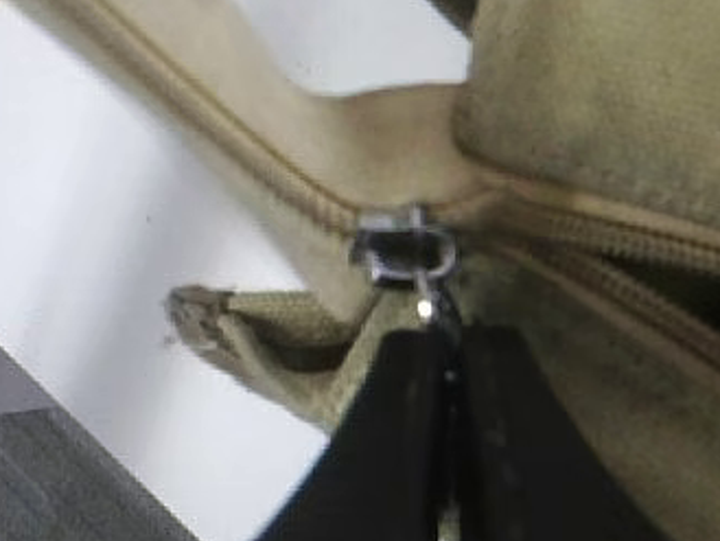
Looking at this photo, what's the depth of the slider at pixel (399, 244)? 11.4 cm
How far into the scene is the spot at (497, 498), counting from the camera? 8.6 cm
How far away does the spot at (338, 5) sit from the point where this was shot? 40.8 cm
